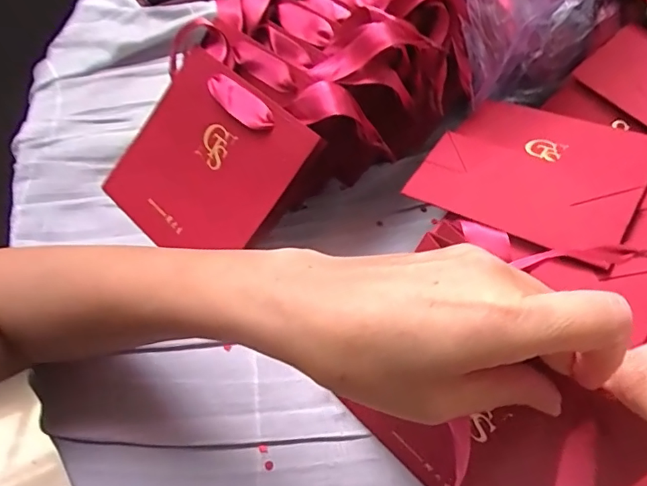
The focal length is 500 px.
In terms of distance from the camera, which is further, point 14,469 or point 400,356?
point 14,469

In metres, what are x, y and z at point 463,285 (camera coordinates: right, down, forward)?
(0.047, 0.014, 0.170)

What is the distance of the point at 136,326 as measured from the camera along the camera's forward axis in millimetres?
234

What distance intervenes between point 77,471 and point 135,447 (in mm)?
34

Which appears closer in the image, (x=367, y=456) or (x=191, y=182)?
(x=367, y=456)

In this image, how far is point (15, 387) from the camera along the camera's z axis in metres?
1.097

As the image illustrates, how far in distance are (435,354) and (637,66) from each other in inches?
15.44

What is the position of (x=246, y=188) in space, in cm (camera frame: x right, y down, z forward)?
(-5.6, -3.9, 36.3)

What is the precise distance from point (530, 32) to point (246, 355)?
0.343 metres

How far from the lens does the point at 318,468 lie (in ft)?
0.978

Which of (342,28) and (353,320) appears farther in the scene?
(342,28)

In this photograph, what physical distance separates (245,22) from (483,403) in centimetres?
32.3

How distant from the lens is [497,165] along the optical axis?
14.55 inches

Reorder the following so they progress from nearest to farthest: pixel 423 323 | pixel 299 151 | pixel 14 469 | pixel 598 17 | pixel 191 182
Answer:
pixel 423 323
pixel 299 151
pixel 191 182
pixel 598 17
pixel 14 469

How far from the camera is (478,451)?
9.50 inches

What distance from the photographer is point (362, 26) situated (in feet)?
1.153

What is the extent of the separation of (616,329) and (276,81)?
0.923 feet

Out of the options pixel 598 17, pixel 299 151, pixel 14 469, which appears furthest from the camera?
pixel 14 469

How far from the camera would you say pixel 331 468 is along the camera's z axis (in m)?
0.299

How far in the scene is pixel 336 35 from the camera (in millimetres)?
366

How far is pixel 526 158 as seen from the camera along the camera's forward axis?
1.217ft

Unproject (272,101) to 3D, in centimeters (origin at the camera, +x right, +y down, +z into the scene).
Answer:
(-3.6, -9.9, 35.3)

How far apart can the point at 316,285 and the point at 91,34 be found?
0.453 m
